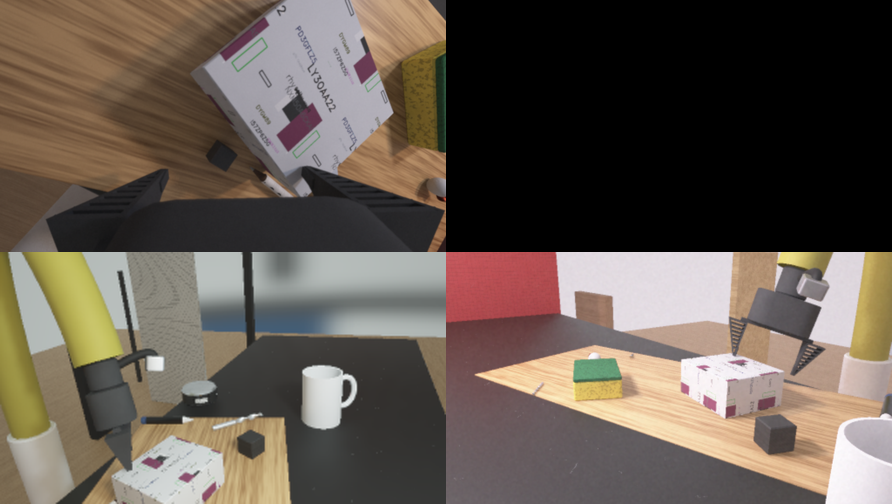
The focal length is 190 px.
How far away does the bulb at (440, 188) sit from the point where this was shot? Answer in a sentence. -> Seen from the camera, the bulb at (440, 188) lies at a depth of 26.2 cm.
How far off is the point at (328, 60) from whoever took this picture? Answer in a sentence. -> The camera's distance to the point at (328, 60) comes out to 12.4 cm.
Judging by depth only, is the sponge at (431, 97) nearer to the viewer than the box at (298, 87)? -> No.
